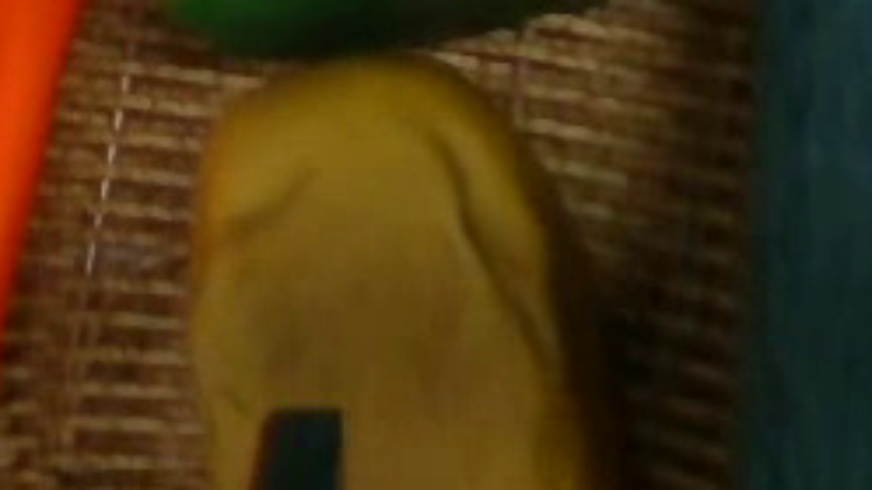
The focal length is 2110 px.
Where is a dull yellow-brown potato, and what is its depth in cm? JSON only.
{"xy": [383, 243], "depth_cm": 25.3}
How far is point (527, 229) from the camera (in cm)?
25.6
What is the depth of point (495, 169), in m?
0.258
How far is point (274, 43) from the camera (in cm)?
28.2
